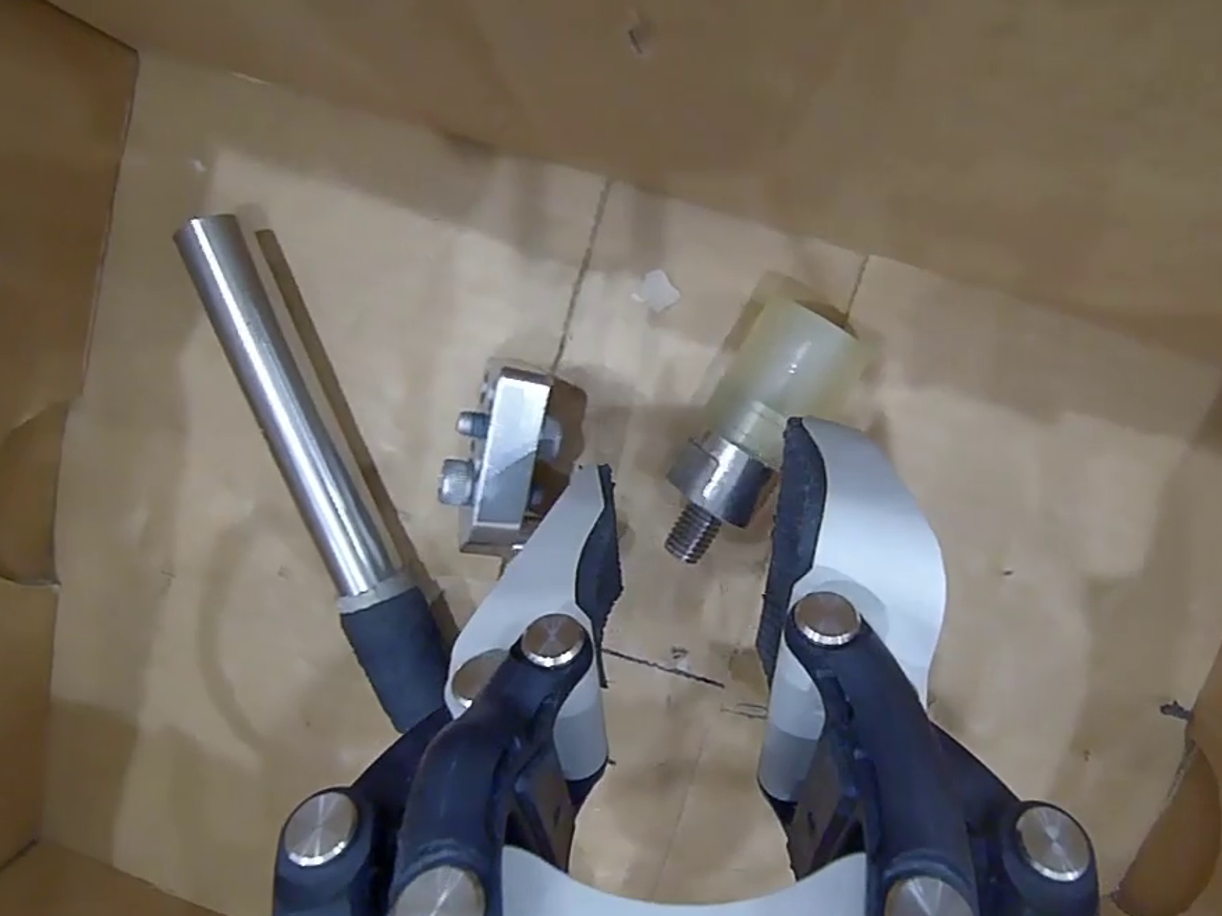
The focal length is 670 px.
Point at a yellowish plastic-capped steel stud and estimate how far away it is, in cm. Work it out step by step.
Position in the image: (773, 380)
Edges: (684, 560), (827, 311)
Apparent span = sqrt((827 - 684)^2 + (560 - 311)^2) = 287 px
Real span ≈ 6.2 cm
Depth = focal length * real span / apparent span = 670 * 6.2 / 287 = 14.5 cm
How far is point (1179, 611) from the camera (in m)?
0.155
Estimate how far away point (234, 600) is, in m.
0.166
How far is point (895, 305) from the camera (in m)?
0.147
